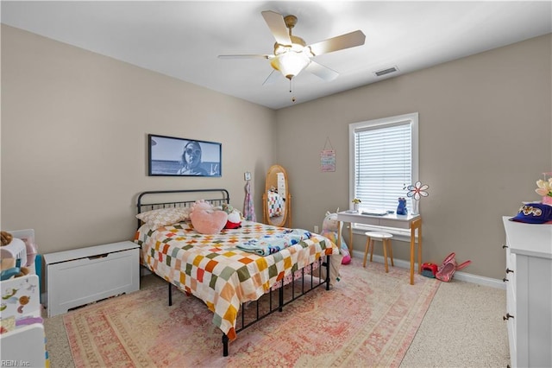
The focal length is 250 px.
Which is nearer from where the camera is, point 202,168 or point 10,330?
point 10,330

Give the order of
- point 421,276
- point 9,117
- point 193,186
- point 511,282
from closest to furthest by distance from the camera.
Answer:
point 511,282, point 9,117, point 421,276, point 193,186

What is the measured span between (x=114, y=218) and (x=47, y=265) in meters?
0.84

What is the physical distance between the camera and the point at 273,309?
2.35 meters

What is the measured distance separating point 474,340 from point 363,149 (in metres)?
2.68

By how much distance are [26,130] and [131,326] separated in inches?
85.6

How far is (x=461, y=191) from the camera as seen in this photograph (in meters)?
3.08

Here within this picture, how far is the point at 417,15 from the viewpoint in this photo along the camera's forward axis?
7.29 feet

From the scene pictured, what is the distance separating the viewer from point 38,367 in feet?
3.11

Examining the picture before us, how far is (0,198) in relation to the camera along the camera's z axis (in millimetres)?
2344

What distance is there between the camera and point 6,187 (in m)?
2.37

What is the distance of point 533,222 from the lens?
5.46ft

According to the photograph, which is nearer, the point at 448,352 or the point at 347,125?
the point at 448,352

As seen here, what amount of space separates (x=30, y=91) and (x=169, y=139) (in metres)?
1.43

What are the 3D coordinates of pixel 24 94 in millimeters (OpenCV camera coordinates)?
(-2483, -882, 2459)

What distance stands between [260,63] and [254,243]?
7.28ft

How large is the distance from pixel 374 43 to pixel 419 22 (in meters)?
0.45

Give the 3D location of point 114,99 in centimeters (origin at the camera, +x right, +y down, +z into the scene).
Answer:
(-197, -103, 304)

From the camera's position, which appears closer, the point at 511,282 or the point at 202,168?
the point at 511,282

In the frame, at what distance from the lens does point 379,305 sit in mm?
2512

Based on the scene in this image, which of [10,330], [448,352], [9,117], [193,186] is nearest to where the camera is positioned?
[10,330]

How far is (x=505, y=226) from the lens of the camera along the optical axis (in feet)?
5.29

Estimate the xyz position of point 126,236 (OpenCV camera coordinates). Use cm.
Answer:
(-190, 66, 315)
